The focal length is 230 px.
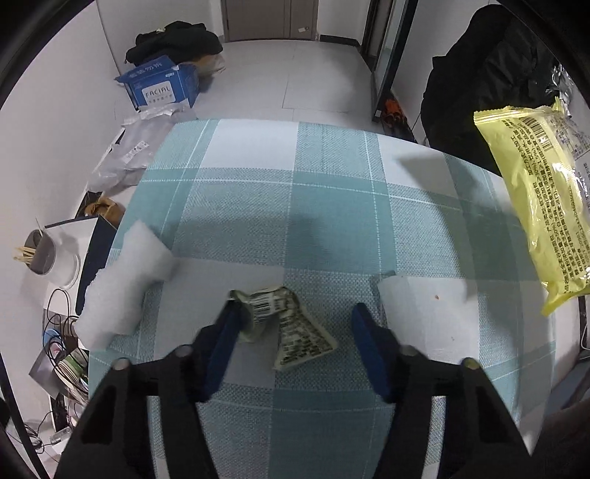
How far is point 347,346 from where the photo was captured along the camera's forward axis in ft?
0.375

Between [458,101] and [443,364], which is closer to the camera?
[443,364]

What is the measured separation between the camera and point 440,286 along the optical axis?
5.06 inches

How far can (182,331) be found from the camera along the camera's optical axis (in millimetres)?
113

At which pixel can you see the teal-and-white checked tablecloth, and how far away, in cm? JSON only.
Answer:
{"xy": [332, 206], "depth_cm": 14.6}

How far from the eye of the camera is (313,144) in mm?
166

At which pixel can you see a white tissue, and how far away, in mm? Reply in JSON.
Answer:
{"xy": [424, 310], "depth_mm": 123}

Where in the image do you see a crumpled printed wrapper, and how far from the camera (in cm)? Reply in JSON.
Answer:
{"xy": [291, 324], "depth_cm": 10.2}

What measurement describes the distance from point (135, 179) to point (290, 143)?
2.272 ft

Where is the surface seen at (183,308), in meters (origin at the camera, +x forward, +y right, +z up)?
(0.118, -0.064, -0.033)

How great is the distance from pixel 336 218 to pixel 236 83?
123.3cm

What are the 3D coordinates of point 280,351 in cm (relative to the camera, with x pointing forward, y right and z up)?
(10.3, -0.7, -4.9)

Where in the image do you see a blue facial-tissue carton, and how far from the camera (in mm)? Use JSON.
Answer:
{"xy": [162, 87], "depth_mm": 672}

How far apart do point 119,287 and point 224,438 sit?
0.342 feet

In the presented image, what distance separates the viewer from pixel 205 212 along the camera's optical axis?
0.141m

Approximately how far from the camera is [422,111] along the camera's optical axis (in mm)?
420

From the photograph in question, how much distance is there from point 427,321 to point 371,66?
167.2cm

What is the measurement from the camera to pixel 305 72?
101.2cm

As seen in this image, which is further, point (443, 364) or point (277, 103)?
point (277, 103)

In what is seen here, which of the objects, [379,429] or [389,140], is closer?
[379,429]

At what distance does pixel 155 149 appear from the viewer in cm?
55.4
